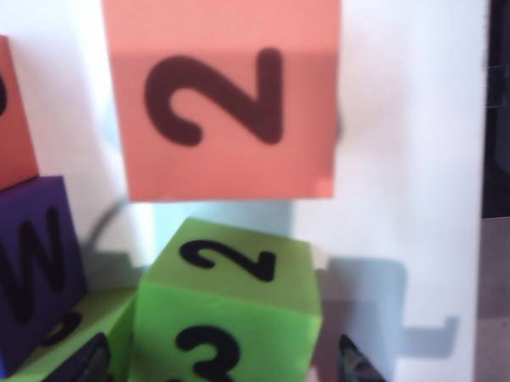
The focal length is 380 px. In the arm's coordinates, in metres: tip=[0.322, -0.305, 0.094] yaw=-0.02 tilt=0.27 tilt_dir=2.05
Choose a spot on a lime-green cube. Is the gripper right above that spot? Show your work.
Lime-green cube: pixel (225, 316)
Spot straight below the gripper: (227, 328)
Gap right in the picture ≈ -0.001 m
Gap up in the picture ≈ 0.003 m
Picture right, in the arm's axes = (cos(yaw), sin(yaw)) = (cos(-0.02), sin(-0.02)) = (1.000, -0.020)
Picture up, in the arm's axes = (-sin(yaw), cos(yaw)) = (0.020, 1.000)
Move = gap right * picture right + gap up * picture up = -0.001 * (1.000, -0.020) + 0.003 * (0.020, 1.000) = (-0.001, 0.003) m
Goal = tip + move = (0.322, -0.305) + (-0.001, 0.003) = (0.321, -0.302) m
Distance to move = sqrt((-0.001)^2 + 0.003^2) = 0.003 m
Lined up (within 0.02 m)? 0.003 < 0.02, so yes
